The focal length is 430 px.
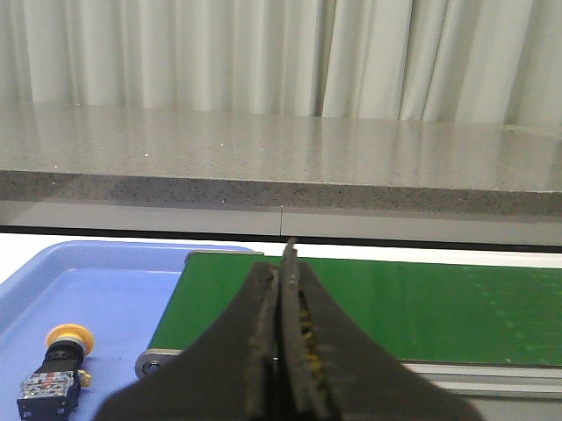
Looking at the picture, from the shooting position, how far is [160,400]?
0.058 metres

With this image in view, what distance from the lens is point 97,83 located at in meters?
1.165

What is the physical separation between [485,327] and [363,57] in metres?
0.928

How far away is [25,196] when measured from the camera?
0.611m

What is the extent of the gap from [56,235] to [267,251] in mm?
304

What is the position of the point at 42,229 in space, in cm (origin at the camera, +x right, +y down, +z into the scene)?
(-34.8, 5.6, 63.2)

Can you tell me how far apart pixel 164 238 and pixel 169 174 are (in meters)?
0.099

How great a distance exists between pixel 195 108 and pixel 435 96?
0.666 meters

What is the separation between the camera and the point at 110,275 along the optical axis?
521 millimetres

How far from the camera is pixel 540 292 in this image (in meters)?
0.398

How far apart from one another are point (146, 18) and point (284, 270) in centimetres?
113.5

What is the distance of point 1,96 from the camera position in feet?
3.800

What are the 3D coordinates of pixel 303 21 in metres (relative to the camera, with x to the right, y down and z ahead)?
(0.055, -0.430, 1.096)

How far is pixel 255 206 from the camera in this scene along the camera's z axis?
62.0cm

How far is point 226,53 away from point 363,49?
36.1 cm

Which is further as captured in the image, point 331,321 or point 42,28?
point 42,28

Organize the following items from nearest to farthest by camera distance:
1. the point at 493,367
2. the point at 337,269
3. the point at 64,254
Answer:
the point at 493,367 < the point at 337,269 < the point at 64,254

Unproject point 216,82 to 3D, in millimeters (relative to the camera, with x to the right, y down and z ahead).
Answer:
(-177, -293, 1167)

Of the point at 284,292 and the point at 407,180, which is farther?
the point at 407,180

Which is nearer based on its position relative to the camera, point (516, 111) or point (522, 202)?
point (522, 202)

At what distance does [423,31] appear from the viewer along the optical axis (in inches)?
44.25

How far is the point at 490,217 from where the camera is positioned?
62.7cm

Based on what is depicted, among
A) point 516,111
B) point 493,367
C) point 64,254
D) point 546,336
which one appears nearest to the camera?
point 493,367
